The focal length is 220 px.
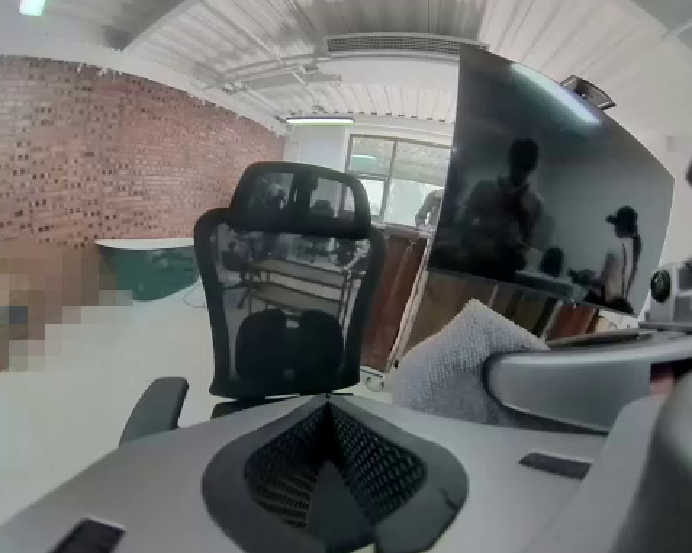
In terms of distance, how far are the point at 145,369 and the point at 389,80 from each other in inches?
133.22

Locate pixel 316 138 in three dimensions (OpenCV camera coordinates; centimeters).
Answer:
(-55.2, -275.3, 393.2)

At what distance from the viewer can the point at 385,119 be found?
3.37 meters

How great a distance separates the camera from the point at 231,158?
2968 millimetres

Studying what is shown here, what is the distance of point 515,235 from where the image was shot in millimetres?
525

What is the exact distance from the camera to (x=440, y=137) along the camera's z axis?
337.8 centimetres

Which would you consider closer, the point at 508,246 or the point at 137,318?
the point at 508,246

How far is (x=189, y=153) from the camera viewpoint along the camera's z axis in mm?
2252

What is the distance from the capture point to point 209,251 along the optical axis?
1.512ft

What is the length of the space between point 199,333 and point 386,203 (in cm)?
379.1

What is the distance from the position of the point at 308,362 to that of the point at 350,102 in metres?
3.88

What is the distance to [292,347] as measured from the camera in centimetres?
56.9

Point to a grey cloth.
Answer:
(456, 366)

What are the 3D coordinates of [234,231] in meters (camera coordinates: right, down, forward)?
(-0.259, -0.106, 0.468)

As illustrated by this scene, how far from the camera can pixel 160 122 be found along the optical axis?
1.72 m

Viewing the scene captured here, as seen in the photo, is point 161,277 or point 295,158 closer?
point 161,277

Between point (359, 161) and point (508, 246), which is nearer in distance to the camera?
point (508, 246)

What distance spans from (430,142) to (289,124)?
2.79m
